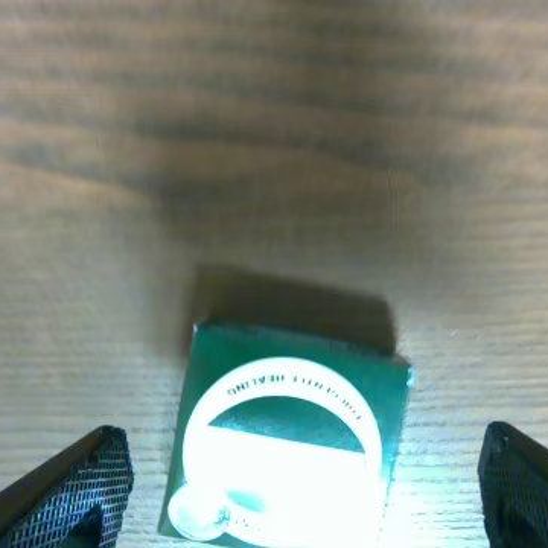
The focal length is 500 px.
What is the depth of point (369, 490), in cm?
13.9
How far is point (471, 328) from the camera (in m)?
0.17
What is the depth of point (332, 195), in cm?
16.2
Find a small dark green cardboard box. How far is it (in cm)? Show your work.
Location: (294, 398)
Opposite edges: (176, 424), (394, 462)
Apparent size = sqrt((394 - 176)^2 + (462 - 424)^2) = 221 px
True size: about 6.2 cm
Depth = focal length * true size / apparent size = 500 * 6.2 / 221 = 14.0 cm
